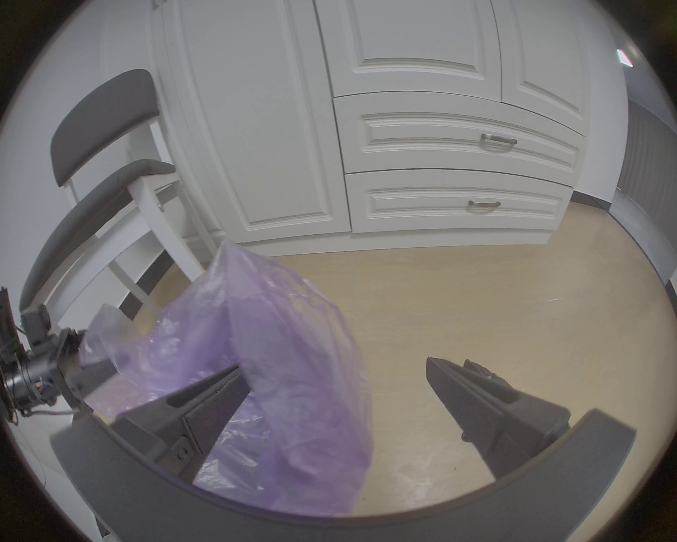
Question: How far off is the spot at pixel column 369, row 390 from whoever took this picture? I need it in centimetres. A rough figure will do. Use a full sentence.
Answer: In camera coordinates, the spot at pixel column 369, row 390 has a depth of 31 centimetres.

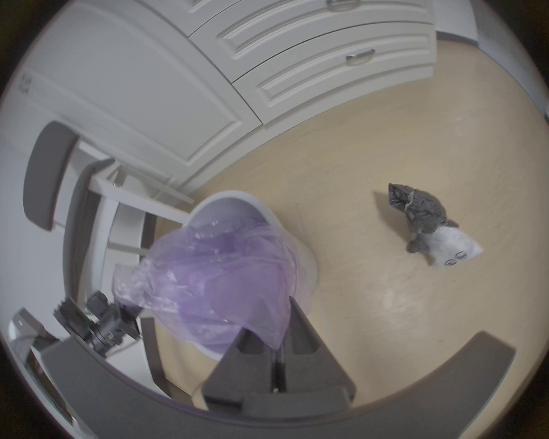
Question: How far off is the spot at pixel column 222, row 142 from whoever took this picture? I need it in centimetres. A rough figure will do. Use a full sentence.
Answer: In camera coordinates, the spot at pixel column 222, row 142 has a depth of 50 centimetres.

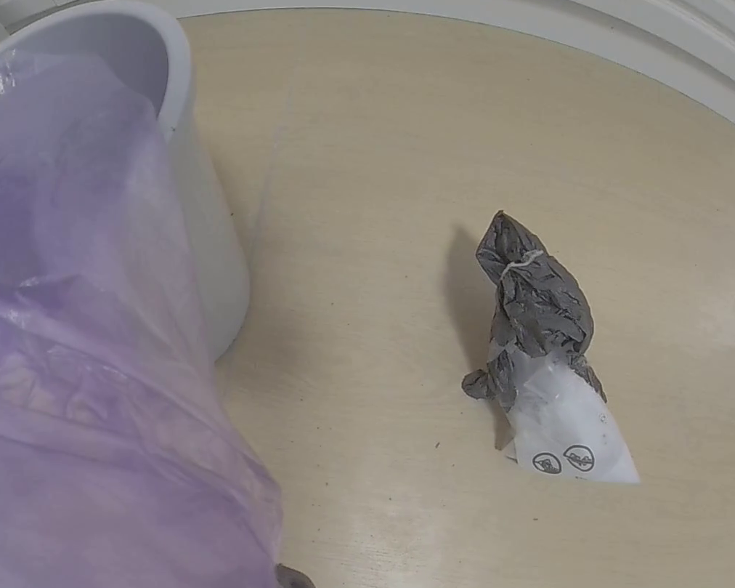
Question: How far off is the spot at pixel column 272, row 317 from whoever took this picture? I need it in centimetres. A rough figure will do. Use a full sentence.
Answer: In camera coordinates, the spot at pixel column 272, row 317 has a depth of 35 centimetres.

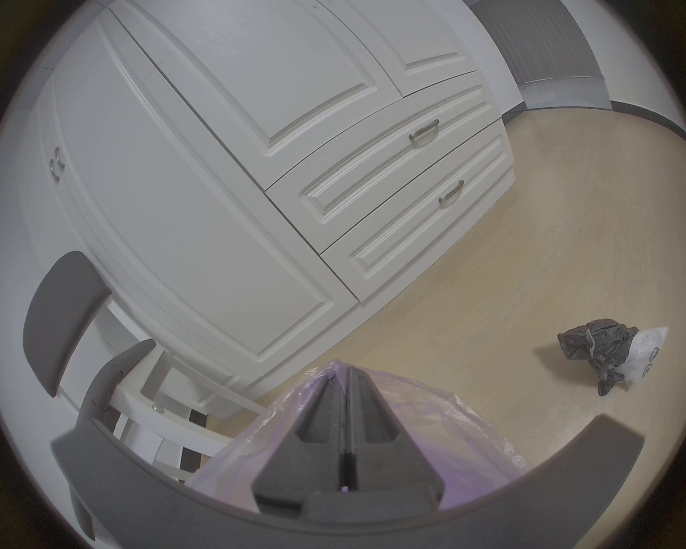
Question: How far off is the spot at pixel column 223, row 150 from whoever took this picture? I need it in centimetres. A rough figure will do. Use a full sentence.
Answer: In camera coordinates, the spot at pixel column 223, row 150 has a depth of 28 centimetres.

